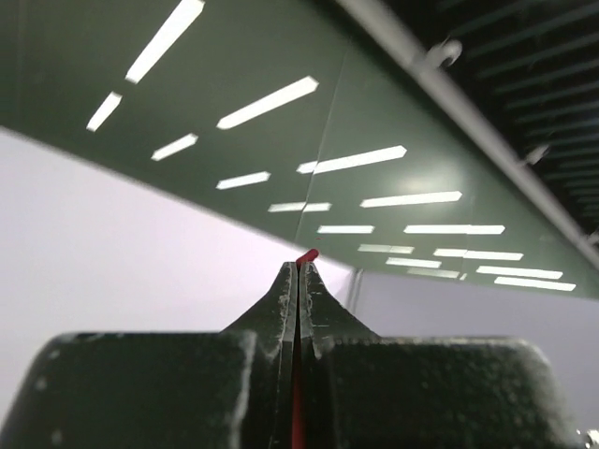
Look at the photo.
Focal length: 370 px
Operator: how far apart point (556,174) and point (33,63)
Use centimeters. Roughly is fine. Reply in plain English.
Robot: Between point (556,174) and point (33,63), the distance is 199 centimeters.
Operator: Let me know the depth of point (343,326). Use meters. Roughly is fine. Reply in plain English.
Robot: The range from the camera to point (343,326) is 0.08 meters.
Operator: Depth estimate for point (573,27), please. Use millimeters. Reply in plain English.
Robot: Point (573,27) sits 954 millimeters from the camera.
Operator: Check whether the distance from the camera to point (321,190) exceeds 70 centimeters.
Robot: Yes.
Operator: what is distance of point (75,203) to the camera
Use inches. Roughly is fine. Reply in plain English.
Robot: The range from the camera to point (75,203) is 26 inches.
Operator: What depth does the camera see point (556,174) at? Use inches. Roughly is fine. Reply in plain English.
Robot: The distance from the camera to point (556,174) is 65 inches.
